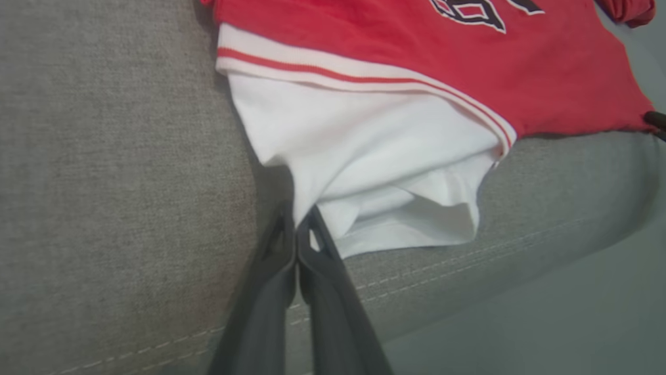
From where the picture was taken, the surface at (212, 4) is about 0.13 metres away.
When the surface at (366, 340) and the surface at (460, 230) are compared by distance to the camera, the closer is the surface at (366, 340).
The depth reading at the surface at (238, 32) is 0.13 metres.
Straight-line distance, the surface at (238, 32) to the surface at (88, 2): 0.06 metres.
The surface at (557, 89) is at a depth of 0.24 metres.
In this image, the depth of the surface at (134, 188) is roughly 0.10 metres.
